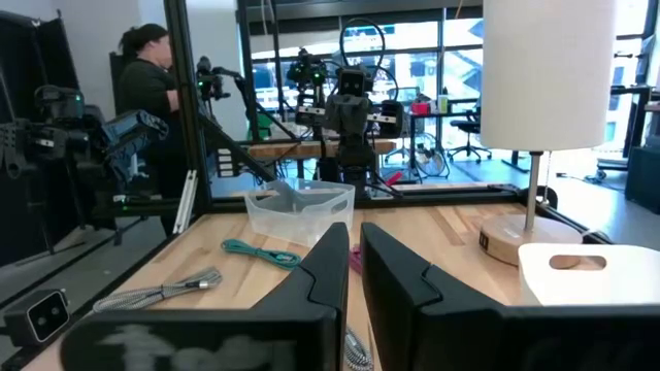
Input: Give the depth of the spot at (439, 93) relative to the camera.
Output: around 4400 mm
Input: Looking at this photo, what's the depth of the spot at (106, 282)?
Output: around 513 mm
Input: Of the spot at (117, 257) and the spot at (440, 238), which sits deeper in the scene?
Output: the spot at (117, 257)
